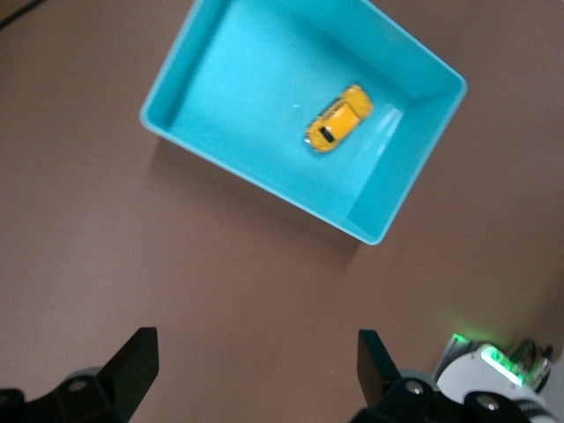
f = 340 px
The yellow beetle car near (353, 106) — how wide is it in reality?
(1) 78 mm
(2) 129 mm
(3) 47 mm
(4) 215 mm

3

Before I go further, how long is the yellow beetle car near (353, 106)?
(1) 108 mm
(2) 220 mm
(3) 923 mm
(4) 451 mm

1

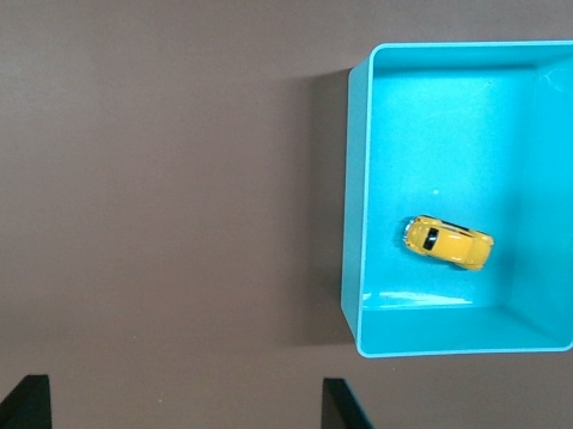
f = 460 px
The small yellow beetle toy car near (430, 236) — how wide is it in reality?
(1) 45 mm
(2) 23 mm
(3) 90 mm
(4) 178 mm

1

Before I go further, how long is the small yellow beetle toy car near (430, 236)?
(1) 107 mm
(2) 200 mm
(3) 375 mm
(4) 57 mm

1

